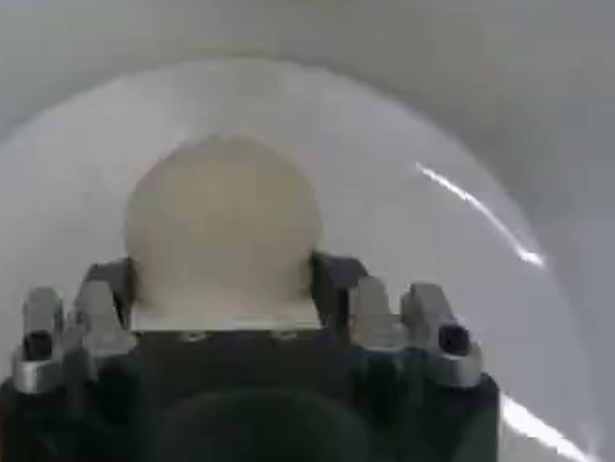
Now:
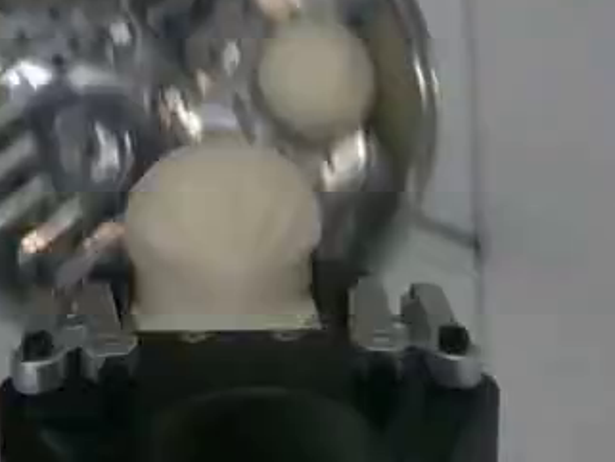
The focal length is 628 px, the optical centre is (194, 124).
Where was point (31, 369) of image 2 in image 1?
on the gripper
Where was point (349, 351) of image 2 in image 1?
on the gripper
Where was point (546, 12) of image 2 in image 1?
out of view
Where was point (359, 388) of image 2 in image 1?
on the gripper
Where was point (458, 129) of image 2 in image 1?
out of view
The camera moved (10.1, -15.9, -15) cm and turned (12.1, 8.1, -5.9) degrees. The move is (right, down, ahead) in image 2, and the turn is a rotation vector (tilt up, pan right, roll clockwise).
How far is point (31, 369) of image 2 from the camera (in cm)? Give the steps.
Same point in image 1: it moves with the camera, so can't triangulate
Depth by eye: about 11.8 cm
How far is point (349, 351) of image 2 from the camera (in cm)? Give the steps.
Same point in image 1: it moves with the camera, so can't triangulate
Depth by eye: about 12.5 cm
